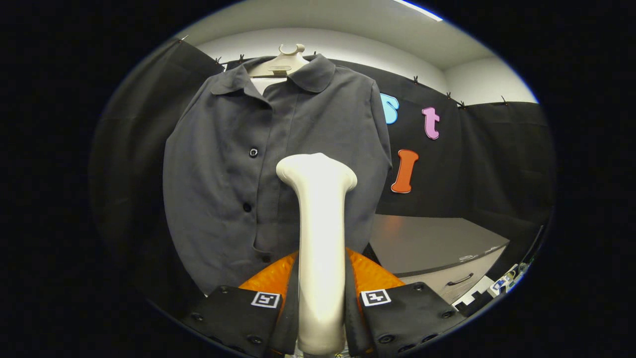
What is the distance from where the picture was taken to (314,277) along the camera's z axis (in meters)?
0.09

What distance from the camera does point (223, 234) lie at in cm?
24.3

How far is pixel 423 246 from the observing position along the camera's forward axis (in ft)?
1.05

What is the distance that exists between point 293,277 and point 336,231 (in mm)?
54

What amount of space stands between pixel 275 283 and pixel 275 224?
0.18m

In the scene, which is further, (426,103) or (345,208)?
(426,103)

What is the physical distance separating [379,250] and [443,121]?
1.33m

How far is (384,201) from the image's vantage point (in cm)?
105.7

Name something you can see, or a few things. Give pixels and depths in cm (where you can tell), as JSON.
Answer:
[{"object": "dark grey shirt", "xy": [248, 164], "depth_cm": 24.2}, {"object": "hanger", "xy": [285, 62]}, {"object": "cream garment steamer", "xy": [320, 238], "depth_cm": 11.8}]

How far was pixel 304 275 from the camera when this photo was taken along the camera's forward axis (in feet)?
0.32

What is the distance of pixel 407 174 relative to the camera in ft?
3.37

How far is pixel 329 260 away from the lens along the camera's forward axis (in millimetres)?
106

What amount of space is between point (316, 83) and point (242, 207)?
10.97 inches

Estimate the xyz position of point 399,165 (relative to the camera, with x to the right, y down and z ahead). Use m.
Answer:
(0.515, -0.157, 1.011)

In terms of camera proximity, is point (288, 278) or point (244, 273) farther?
point (244, 273)

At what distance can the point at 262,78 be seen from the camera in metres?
0.25

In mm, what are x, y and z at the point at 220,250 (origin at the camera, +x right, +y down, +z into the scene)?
(-198, 144, 243)

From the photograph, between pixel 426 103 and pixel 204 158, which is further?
pixel 426 103
